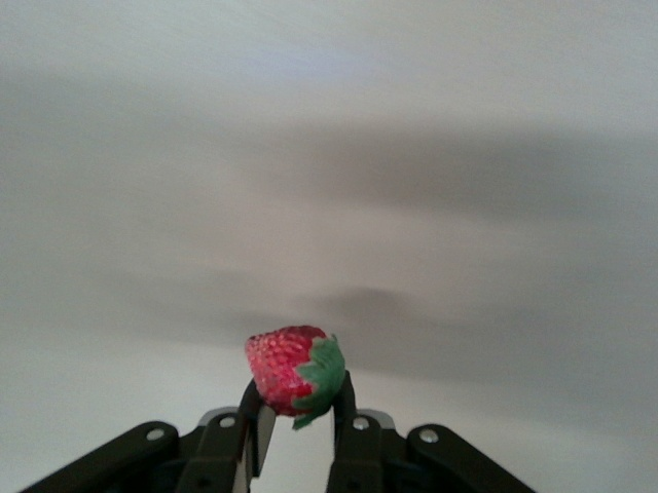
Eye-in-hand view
The strawberry has a width of three centimetres.
Relative to the camera, the strawberry sits at a depth of thirteen centimetres.
